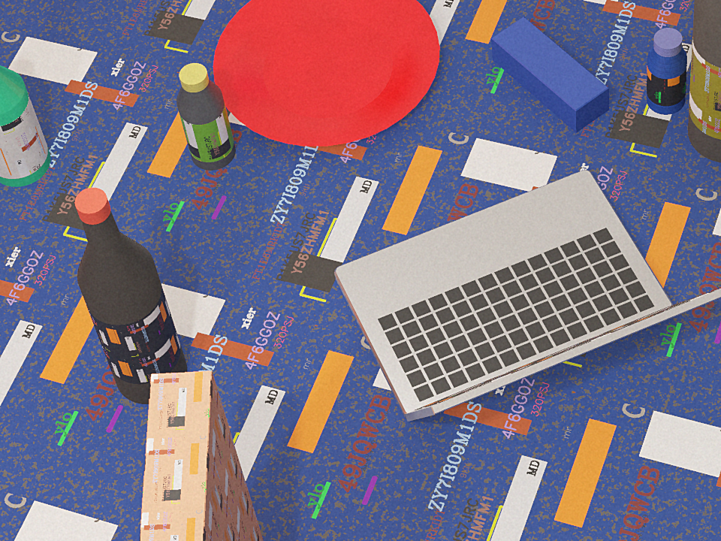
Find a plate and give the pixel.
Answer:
(325, 67)

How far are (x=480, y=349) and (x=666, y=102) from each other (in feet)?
1.215

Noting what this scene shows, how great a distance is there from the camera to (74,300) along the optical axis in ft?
7.123

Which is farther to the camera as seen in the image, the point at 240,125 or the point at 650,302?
the point at 240,125

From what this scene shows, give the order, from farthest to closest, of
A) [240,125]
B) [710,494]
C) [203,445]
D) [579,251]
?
[240,125] → [579,251] → [710,494] → [203,445]

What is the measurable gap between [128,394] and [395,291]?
11.72 inches

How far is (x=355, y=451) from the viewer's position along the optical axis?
2029 millimetres

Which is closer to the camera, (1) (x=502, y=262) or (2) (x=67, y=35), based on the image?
(1) (x=502, y=262)

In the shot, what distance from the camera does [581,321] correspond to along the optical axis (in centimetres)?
207.7

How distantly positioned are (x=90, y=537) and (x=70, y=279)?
31.7cm

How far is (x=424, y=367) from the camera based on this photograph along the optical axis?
6.767 ft

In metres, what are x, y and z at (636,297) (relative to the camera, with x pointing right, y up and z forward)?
(0.285, -0.028, 2.086)

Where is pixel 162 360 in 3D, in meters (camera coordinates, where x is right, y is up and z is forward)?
(-0.199, -0.090, 2.035)

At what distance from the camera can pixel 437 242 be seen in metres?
2.152

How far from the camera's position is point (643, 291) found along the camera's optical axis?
6.853 feet

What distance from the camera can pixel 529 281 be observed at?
83.07 inches

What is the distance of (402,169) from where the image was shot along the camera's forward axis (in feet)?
7.307

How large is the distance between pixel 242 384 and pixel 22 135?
0.380 meters
